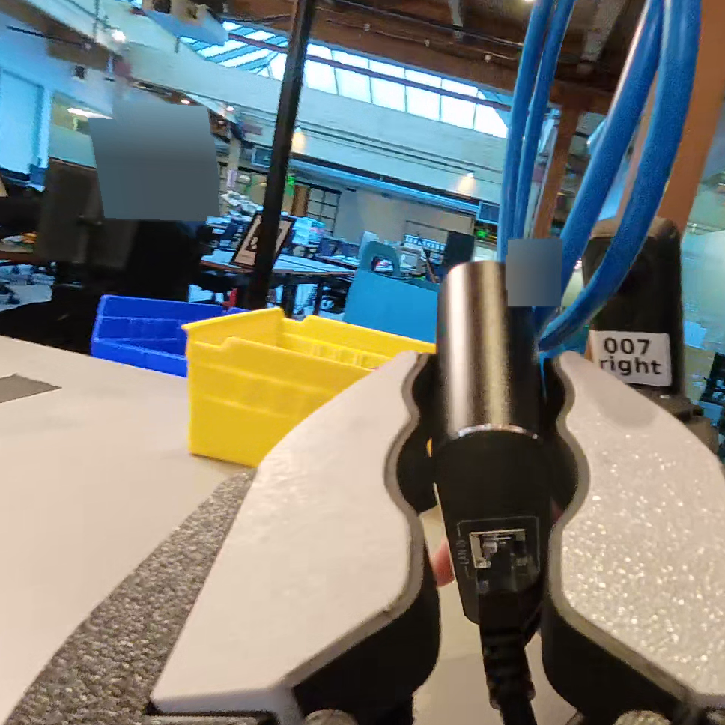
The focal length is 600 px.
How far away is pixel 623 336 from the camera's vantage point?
0.273m

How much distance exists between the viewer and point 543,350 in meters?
0.124

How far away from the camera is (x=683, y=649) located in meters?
0.058

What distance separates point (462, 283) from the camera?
0.126m

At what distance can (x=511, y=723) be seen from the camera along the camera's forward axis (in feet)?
0.337

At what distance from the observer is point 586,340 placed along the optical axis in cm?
28.9

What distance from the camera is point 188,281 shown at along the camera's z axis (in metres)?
2.520

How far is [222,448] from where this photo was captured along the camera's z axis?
0.509m

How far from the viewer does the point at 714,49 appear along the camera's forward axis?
1.533m
